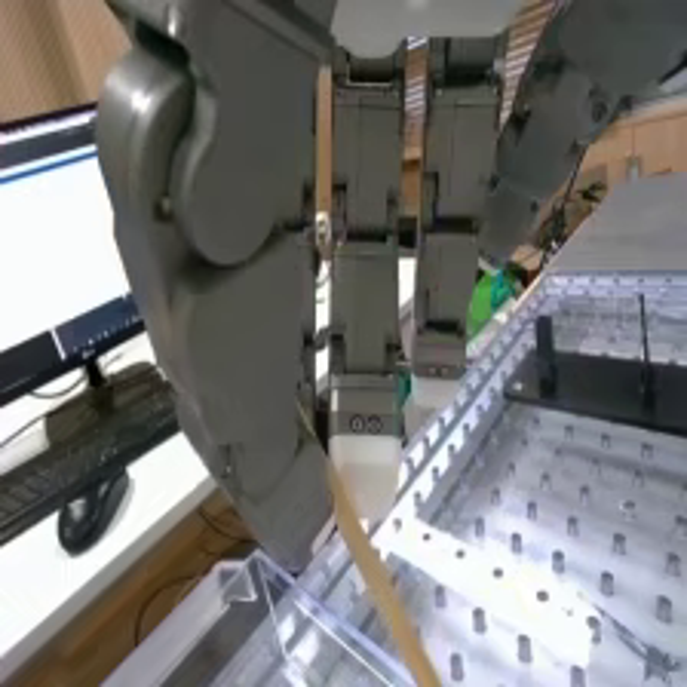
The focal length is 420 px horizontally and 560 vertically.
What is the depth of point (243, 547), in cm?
152.5
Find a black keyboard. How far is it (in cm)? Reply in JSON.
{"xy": [102, 430], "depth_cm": 67.9}
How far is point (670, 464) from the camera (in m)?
0.276
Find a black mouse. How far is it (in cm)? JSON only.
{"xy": [84, 519], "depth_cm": 48.3}
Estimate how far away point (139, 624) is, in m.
1.391
